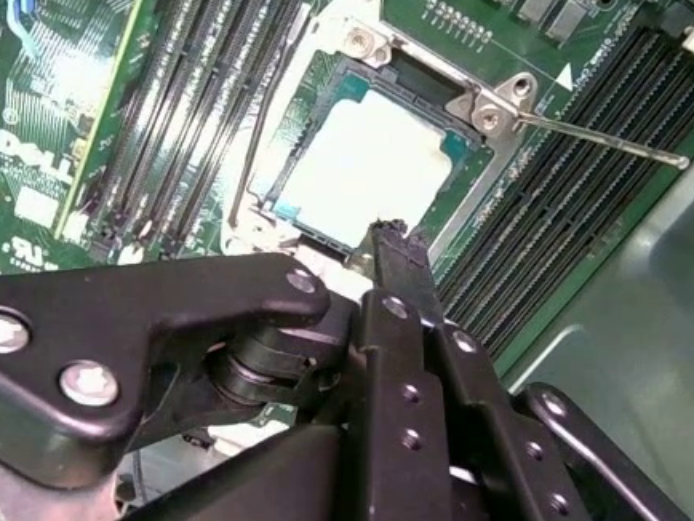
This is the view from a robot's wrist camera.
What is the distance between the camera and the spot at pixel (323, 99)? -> It's 19.9 centimeters away.
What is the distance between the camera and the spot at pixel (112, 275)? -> It's 9.0 centimeters away.
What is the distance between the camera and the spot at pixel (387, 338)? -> It's 10.8 centimeters away.
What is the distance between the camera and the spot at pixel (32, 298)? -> It's 7.8 centimeters away.
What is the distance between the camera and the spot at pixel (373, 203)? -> It's 21.0 centimeters away.
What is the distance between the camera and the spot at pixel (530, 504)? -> It's 8.0 centimeters away.
